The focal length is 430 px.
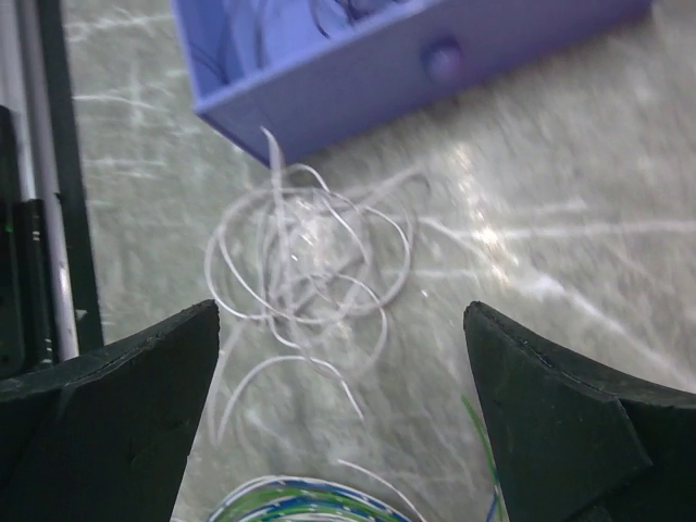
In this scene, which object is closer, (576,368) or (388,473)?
(576,368)

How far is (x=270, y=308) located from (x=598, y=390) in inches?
7.75

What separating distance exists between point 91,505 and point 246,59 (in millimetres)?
258

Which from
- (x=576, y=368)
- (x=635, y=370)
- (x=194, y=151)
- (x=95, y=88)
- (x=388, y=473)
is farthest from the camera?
(x=95, y=88)

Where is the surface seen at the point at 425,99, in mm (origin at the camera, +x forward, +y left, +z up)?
(236, -38, 88)

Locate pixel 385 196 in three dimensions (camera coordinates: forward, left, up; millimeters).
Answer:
(240, -16, 35)

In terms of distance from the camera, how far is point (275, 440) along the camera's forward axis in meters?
0.235

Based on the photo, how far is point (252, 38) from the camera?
0.272 metres

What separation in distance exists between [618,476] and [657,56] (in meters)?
0.233

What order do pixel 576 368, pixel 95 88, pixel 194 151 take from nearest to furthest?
pixel 576 368 < pixel 194 151 < pixel 95 88

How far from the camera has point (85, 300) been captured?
0.287 m

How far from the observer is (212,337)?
5.57 inches

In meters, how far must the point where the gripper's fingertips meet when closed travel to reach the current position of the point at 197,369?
0.050

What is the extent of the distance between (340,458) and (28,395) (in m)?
0.184

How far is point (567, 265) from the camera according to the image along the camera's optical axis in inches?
8.32

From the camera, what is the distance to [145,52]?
0.980ft

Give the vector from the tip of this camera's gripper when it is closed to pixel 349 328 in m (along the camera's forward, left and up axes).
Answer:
(0.085, -0.002, -0.020)

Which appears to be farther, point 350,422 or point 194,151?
point 194,151

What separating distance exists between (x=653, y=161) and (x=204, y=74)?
22.4cm

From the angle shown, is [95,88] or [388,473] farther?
[95,88]

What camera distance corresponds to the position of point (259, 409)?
0.240m

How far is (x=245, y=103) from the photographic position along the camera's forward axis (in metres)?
0.193

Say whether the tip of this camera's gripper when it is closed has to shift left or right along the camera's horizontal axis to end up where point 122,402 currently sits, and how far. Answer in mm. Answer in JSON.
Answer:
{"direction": "left", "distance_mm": 43}

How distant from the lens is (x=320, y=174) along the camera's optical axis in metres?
0.251

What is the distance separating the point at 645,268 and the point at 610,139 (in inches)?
2.62

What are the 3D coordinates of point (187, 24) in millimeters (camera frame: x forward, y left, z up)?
(208, 83, 115)

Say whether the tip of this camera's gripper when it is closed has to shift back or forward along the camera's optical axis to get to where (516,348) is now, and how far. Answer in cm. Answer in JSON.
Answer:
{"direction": "back", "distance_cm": 4.7}
